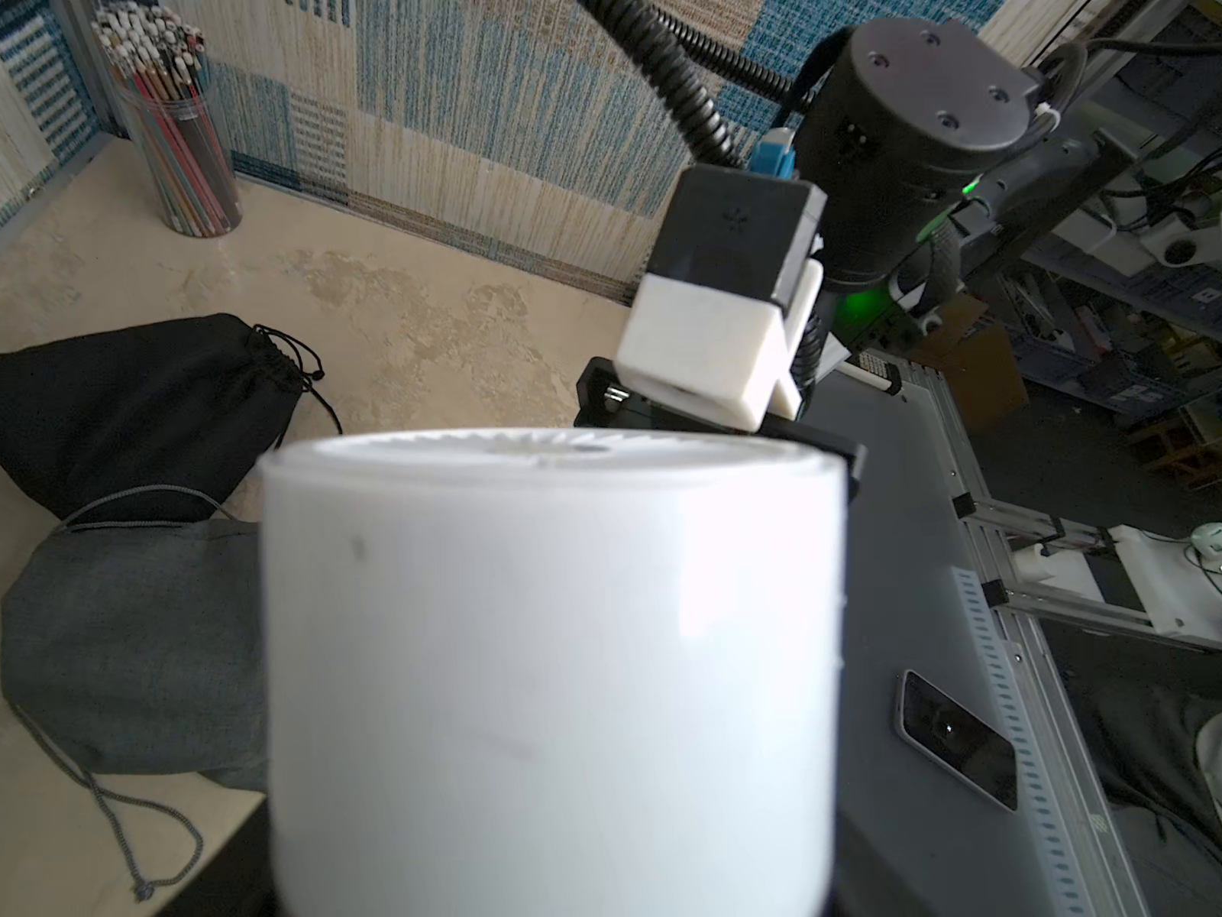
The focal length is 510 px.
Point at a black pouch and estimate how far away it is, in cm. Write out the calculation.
Location: (160, 403)
Edge pixels: (113, 330), (138, 485)
Size in the image = √((138 - 113)² + (485 - 330)²) = 157 px
Actual size ≈ 12.2 cm
Depth = focal length × actual size / size in the image = 510 × 12.2 / 157 = 39.6 cm
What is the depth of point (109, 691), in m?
0.332
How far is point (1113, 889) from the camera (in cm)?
54.1
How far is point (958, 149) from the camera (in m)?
0.142
